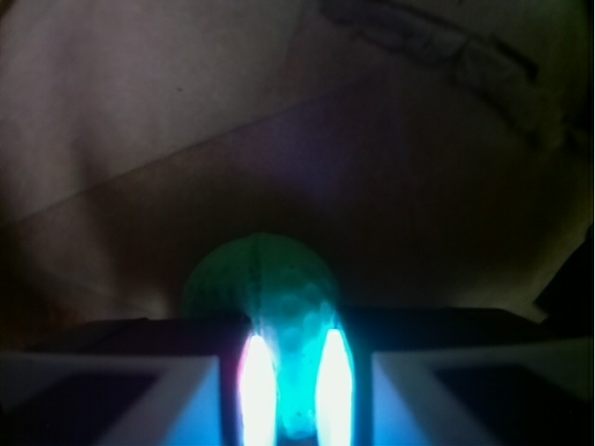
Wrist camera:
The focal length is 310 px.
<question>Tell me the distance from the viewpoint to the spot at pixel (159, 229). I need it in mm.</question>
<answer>Roughly 85 mm.</answer>
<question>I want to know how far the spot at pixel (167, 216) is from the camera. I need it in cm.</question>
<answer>Roughly 8.4 cm.</answer>
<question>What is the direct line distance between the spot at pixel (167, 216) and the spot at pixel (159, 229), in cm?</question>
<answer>Roughly 0.5 cm.</answer>
